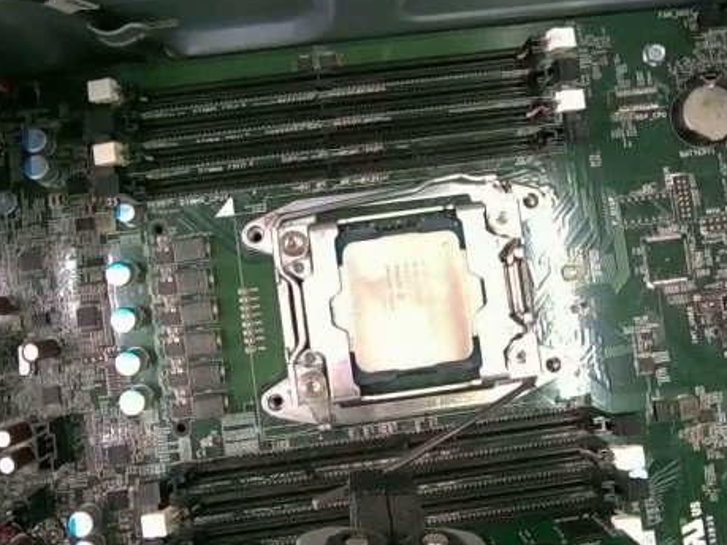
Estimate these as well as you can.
Q1. Along the viewing direction, how far away is the surface at (371,431)?
A1. 0.210 m

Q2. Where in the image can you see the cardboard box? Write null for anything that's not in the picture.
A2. null

Q3. the depth at the cpu? Write null for anything that's not in the picture.
A3. 0.205 m

